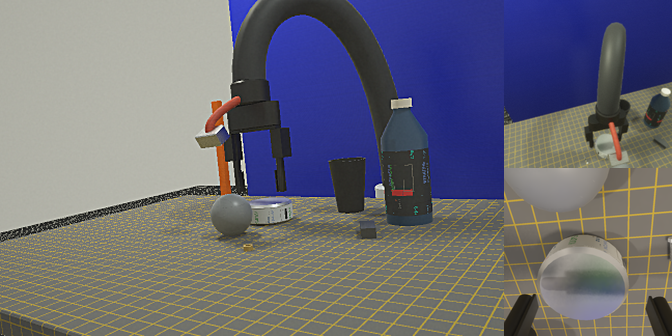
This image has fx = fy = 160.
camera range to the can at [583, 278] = 13.6 cm
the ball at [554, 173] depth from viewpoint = 7.4 cm
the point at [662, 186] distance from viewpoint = 13.2 cm
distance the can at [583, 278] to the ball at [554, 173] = 8.5 cm
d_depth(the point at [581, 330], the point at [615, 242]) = 6.2 cm
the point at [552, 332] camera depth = 22.5 cm
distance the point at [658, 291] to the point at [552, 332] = 15.7 cm
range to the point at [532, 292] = 19.3 cm
